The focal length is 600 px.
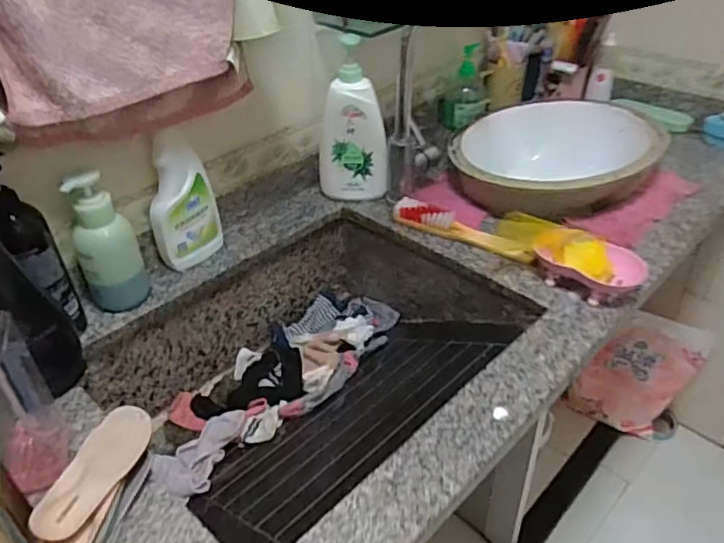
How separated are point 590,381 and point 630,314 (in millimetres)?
216

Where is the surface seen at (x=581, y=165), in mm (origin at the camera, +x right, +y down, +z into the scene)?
(427, -206, 1168)

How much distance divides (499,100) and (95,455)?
1.043 metres

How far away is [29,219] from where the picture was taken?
70.2 centimetres

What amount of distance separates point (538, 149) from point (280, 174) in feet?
1.669

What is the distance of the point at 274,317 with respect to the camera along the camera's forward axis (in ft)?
3.391

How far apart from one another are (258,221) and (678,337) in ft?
3.283

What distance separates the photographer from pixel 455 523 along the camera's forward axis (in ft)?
4.409

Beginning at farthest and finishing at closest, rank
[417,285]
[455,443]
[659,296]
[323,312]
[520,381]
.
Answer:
1. [659,296]
2. [323,312]
3. [417,285]
4. [520,381]
5. [455,443]

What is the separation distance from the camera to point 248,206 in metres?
0.995

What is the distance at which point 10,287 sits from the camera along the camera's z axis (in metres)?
0.645

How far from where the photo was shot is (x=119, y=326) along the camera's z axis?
806 millimetres

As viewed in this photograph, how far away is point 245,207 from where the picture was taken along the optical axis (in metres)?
0.990

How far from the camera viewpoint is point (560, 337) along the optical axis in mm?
756

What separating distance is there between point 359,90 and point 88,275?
1.570ft

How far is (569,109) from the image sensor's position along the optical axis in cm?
113.5

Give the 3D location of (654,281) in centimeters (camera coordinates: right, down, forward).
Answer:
(41.8, 1.4, 85.8)

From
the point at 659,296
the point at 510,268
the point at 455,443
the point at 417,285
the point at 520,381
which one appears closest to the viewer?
the point at 455,443

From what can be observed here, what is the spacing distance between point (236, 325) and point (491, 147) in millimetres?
594

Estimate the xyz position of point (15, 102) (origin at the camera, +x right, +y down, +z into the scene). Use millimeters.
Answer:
(-353, -172, 612)

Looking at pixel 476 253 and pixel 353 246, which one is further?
pixel 353 246

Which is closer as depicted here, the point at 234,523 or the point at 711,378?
the point at 234,523

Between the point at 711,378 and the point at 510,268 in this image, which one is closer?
the point at 510,268
